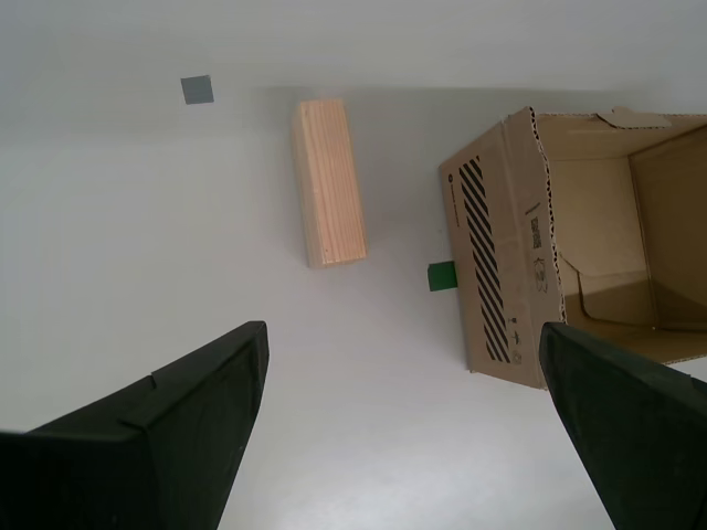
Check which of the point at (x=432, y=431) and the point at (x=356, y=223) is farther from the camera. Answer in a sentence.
Ranking the point at (x=432, y=431) and the point at (x=356, y=223) by depth, the farther comes out as the point at (x=432, y=431).
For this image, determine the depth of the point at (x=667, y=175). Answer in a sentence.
From where the picture was taken, the point at (x=667, y=175) is about 42.4cm away.
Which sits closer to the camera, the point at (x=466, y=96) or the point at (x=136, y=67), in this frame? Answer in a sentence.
When the point at (x=466, y=96) and the point at (x=136, y=67) are compared by distance to the camera, the closer is the point at (x=136, y=67).
